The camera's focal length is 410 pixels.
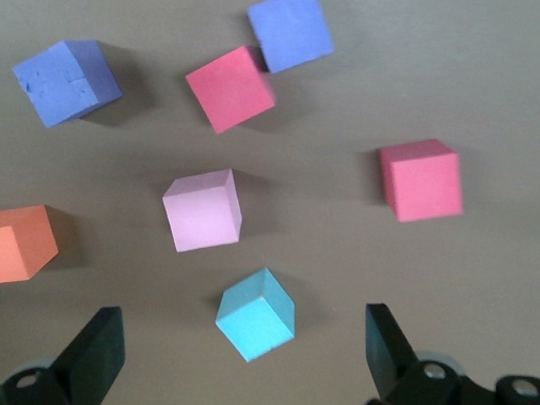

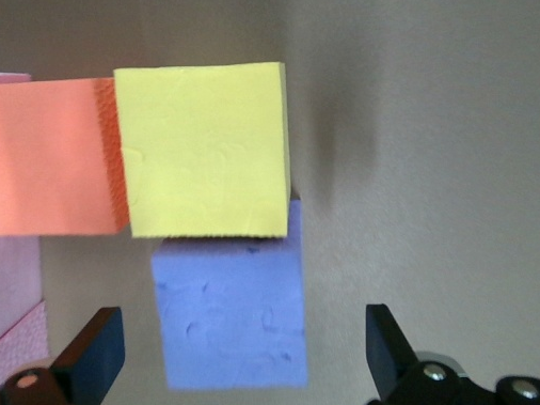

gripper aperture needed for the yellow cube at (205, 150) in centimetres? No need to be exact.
roughly 6cm

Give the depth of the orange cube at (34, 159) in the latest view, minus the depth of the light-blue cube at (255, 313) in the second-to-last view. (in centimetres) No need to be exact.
-28cm

